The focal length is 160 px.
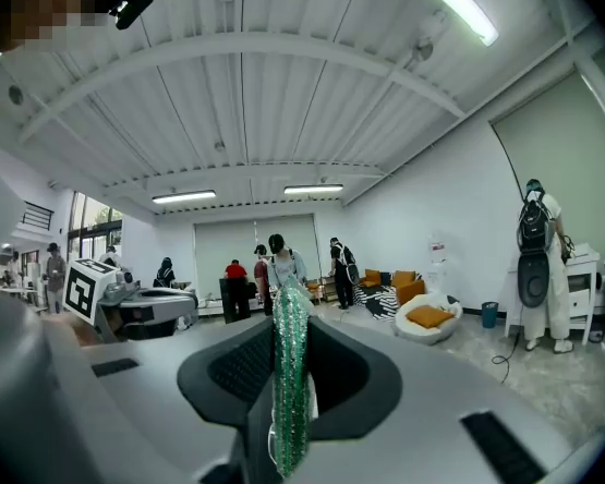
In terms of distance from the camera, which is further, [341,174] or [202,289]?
[202,289]

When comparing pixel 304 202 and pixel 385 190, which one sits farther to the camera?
pixel 304 202

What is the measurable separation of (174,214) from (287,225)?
325.2 cm

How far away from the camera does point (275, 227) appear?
459.7 centimetres

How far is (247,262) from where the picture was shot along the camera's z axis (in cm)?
432.8

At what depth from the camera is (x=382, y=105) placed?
1.529 meters

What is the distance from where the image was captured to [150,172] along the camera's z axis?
6.392ft

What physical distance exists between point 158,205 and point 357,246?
17.748 ft

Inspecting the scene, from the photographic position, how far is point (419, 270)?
2724mm

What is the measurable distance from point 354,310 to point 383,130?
3389 millimetres

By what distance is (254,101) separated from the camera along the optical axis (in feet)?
4.413

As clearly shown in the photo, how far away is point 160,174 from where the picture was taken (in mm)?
2096

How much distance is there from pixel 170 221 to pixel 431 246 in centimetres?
592.2

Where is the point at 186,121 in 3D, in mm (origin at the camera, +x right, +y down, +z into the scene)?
(-1285, -1346, 1331)

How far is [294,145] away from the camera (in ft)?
7.278

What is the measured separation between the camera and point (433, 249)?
2150 mm

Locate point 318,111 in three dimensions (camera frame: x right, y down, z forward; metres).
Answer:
(0.205, -1.532, 1.617)

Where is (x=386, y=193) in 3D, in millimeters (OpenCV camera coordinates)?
(1862, -1061, 3335)

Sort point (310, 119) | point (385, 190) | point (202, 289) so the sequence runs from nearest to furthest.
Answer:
point (310, 119) < point (385, 190) < point (202, 289)

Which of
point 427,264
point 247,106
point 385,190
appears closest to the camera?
point 247,106

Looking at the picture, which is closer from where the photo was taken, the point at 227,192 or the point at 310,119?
the point at 310,119

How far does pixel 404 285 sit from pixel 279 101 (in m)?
3.277

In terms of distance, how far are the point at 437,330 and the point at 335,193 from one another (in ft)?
12.811
